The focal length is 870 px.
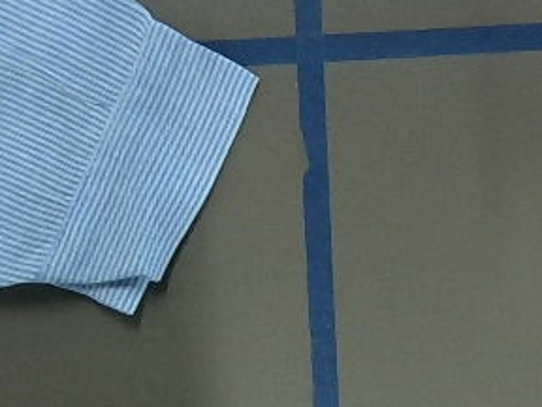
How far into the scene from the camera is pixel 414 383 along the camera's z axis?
1.064ft

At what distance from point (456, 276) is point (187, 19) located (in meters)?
0.139

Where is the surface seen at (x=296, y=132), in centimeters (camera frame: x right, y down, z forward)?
(1.0, -2.6, 33.1)

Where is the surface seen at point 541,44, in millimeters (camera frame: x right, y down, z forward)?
(100, -59, 324)

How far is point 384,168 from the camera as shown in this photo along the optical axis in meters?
0.327

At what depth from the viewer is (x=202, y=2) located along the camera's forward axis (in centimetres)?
33.5

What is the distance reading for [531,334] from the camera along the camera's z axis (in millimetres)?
321

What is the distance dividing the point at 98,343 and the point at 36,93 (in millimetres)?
97

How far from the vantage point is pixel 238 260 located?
13.04 inches

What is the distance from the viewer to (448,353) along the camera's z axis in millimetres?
324

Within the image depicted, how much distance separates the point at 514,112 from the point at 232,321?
13.2 cm

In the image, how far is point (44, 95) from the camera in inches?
13.27

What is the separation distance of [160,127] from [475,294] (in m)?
0.134

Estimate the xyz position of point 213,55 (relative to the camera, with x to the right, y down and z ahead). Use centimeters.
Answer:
(-2.1, -5.4, 33.1)

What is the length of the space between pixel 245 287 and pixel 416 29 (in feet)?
0.379

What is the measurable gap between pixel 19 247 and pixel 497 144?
0.181m

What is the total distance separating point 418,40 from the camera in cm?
32.8

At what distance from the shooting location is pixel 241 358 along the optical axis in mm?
329
